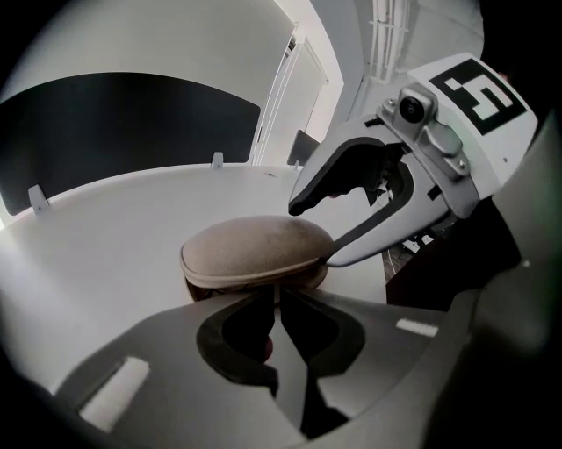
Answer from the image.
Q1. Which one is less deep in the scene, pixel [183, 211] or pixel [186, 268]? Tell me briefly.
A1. Closer: pixel [186, 268]

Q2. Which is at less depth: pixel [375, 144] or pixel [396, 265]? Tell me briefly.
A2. It's pixel [375, 144].

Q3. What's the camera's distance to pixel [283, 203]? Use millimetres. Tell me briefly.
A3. It's about 354 mm away.

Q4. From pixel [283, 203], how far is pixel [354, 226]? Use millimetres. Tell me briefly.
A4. approx 239 mm

